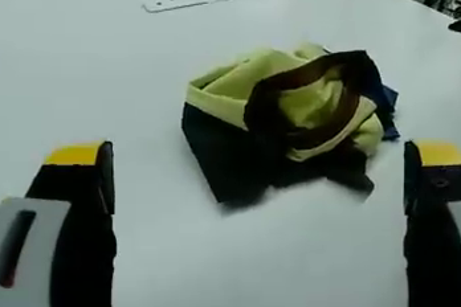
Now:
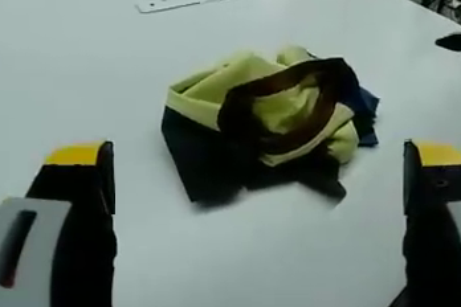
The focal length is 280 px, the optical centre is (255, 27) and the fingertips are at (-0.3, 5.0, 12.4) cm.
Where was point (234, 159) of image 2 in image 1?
[262, 156]
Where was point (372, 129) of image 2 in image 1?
[392, 122]
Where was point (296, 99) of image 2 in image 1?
[322, 92]
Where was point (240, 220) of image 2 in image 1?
[266, 218]
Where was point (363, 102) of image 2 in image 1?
[384, 95]
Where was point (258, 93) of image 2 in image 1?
[285, 86]
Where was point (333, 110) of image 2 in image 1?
[357, 103]
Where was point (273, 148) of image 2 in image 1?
[300, 143]
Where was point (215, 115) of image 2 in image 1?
[241, 111]
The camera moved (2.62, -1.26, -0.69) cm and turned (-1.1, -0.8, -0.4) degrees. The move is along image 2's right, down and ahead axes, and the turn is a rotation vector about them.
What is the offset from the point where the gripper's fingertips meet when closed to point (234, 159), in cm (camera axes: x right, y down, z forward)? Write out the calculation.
Same point in image 1: (262, 156)
Lens distortion: large, but it has little effect on this depth
Corrected for the turn = (262, 156) rotated by (1.1, 0.8, 0.4) degrees = (265, 150)
Disparity in x = 265 - 234 = 31 px
Pixels from centre = 265 - 255 = 10 px
Depth = (focal length * move right - pixels from centre * move ahead) / disparity = (280 * 2.62 - 10 * (-0.69)) / 31 = (733.6 - (-6.9)) / 31 = 740.5 / 31 = 23.9 cm
Right of the camera: about -1.9 cm
Down from the camera: about 12.3 cm
Offset = (right, down, depth) - fingertips = (-1.9, 12.3, 23.9) - (-0.3, 5.0, 12.4) = (-1.6, 7.3, 11.5) cm
Would the fingertips close on that exact spot? no
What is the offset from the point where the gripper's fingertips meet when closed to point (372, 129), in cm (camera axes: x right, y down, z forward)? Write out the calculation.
Same point in image 1: (392, 122)
Lens distortion: too large to triangulate
Depth: about 30.1 cm
Right of the camera: about 14.2 cm
Down from the camera: about 12.3 cm
Offset = (right, down, depth) - fingertips = (14.2, 12.3, 30.1) - (-0.3, 5.0, 12.4) = (14.5, 7.3, 17.7) cm
Would the fingertips close on that exact spot? no
